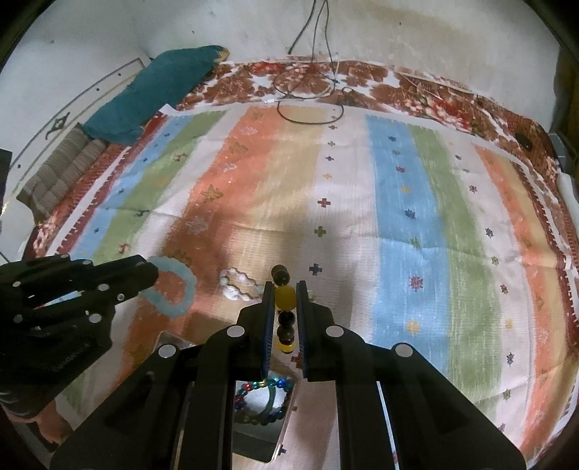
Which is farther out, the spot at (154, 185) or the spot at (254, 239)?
The spot at (154, 185)
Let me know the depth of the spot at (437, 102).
Approximately 52.5 centimetres
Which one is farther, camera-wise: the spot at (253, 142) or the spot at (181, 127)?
The spot at (181, 127)
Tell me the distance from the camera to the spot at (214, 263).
Approximately 29.3 centimetres
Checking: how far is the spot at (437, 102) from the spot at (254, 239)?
Approximately 75.0 centimetres
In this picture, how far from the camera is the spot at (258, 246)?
Approximately 30.5 centimetres
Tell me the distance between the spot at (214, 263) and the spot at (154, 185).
Approximately 25.2 centimetres
